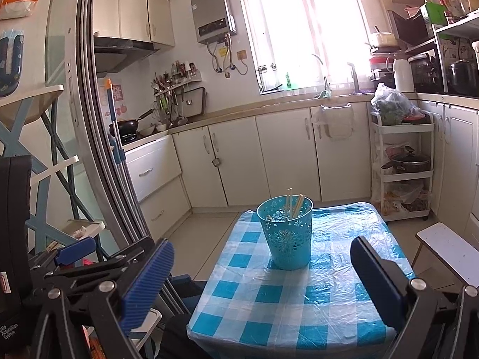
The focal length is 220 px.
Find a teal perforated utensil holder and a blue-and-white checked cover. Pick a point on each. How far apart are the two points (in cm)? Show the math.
Teal perforated utensil holder: at (286, 234), depth ≈ 46.1 cm
Blue-and-white checked cover: at (291, 300), depth ≈ 41.6 cm
Offset in the image plane ≈ 14.1 cm
Depth offset = 46.1 - 41.6 = 4.5 cm
Straight-line distance = sqrt(offset in the image plane^2 + depth offset^2) = sqrt(14.1^2 + 4.5^2) = 14.8 cm
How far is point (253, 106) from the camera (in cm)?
183.4
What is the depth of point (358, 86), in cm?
152.2
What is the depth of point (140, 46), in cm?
127.9
